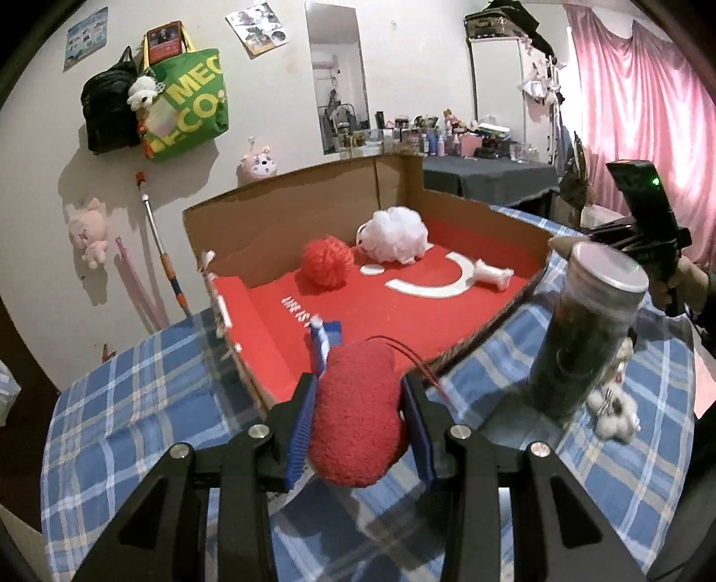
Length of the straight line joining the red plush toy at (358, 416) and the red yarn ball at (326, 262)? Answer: 9.2 inches
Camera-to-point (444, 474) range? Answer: 2.5 inches
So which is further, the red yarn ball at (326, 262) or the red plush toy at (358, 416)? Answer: the red yarn ball
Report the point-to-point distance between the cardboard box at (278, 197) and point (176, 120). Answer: 28.4 inches
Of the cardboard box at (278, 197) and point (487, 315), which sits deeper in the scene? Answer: the cardboard box at (278, 197)
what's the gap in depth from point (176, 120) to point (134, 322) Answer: 13.4 inches
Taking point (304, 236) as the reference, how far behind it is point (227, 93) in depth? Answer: 14.9 inches
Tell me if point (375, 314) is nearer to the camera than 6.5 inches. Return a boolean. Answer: false
